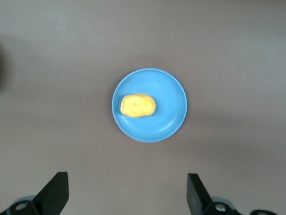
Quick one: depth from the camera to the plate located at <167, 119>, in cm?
The estimated depth of the plate located at <167, 119> from the camera is 56 cm.
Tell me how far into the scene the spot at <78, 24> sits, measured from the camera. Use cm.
Seen from the camera, the spot at <78, 24> lies at a depth of 52 cm.
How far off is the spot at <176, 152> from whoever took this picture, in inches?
The distance between the lens and the spot at <176, 152> is 23 in.
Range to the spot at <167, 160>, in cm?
From the viewpoint of this photo, the spot at <167, 160> is 59 cm away.
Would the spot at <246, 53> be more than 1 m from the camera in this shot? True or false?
False.
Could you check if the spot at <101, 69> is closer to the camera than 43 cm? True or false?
False.
